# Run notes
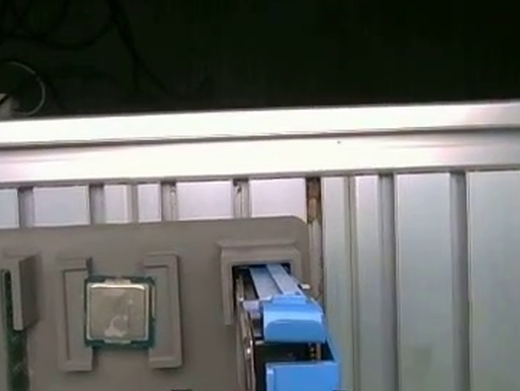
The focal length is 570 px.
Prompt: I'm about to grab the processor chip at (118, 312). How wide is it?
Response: about 3.5 cm

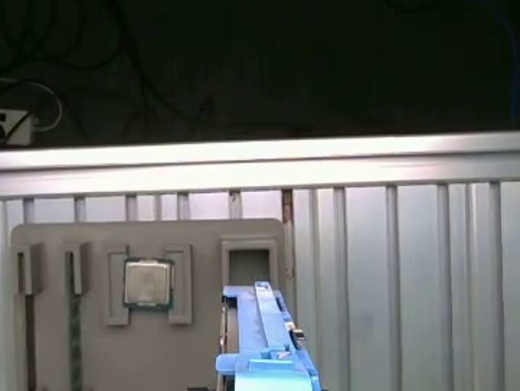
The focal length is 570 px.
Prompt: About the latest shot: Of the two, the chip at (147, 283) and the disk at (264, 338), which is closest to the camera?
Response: the disk

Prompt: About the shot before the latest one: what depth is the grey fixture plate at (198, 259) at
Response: about 30.5 cm

